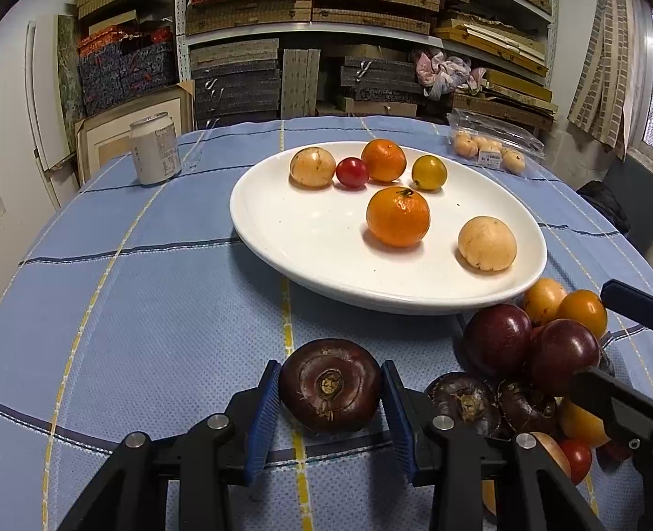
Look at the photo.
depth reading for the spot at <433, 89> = 41.1 in.
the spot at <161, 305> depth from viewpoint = 6.7 in.
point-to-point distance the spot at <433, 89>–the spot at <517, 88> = 20.9 in.
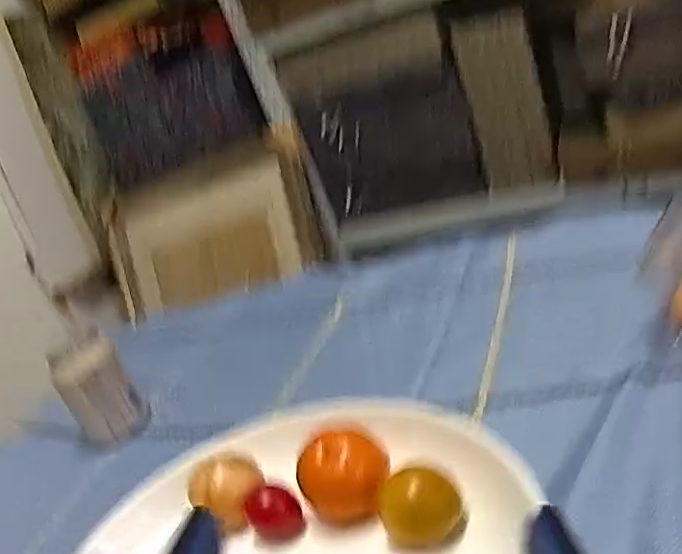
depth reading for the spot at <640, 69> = 41.3 in.
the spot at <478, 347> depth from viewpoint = 15.9 in.
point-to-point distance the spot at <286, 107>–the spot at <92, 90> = 26.2 in.
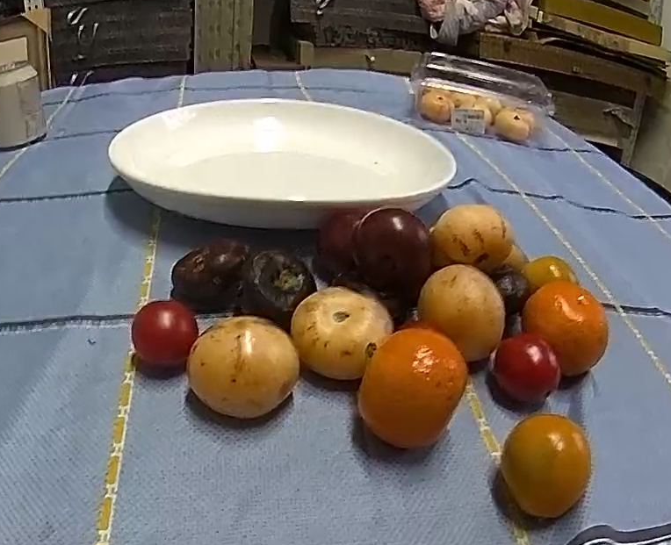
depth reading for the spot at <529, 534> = 7.2 in.
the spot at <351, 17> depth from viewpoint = 56.0 in.
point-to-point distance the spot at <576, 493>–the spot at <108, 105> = 24.9 in.
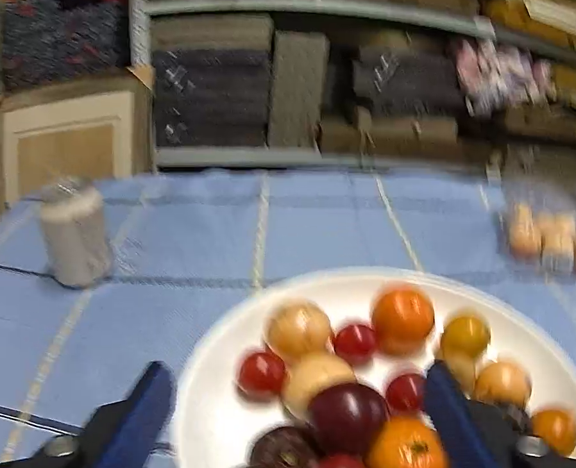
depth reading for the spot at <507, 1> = 40.4 in.
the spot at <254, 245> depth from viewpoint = 15.9 in.
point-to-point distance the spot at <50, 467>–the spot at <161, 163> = 52.7 in.
